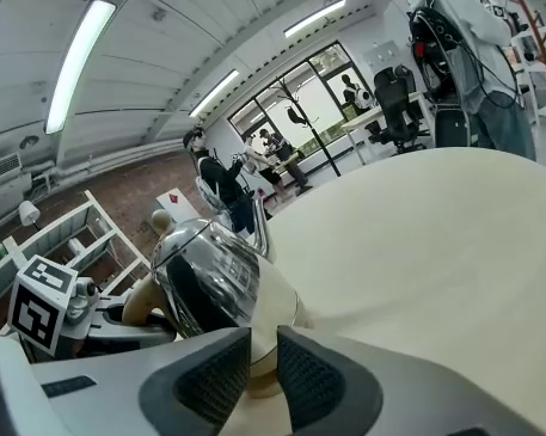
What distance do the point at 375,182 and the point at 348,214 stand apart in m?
0.17

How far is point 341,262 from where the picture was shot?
33.1 cm

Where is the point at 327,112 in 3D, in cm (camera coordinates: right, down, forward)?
(145.4, -281.6, 445.6)

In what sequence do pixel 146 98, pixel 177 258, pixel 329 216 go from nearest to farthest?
pixel 177 258, pixel 329 216, pixel 146 98

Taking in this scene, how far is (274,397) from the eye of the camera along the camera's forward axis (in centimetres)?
16.9

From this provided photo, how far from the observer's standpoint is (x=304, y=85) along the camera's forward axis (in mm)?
4274

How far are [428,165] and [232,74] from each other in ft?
11.41

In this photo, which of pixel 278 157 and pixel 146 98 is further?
pixel 278 157

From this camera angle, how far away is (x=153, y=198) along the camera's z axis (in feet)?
9.92

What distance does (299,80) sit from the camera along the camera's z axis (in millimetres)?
4234

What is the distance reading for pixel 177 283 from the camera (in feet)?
0.55

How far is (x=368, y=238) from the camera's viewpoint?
340 mm

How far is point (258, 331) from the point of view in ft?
0.55

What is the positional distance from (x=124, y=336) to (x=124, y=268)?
2.70 meters

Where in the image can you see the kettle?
(204, 275)

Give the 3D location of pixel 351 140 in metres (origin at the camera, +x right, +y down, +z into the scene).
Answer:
(1.370, -1.378, 2.959)

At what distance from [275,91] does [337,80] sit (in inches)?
64.65

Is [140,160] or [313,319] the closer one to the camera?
[313,319]
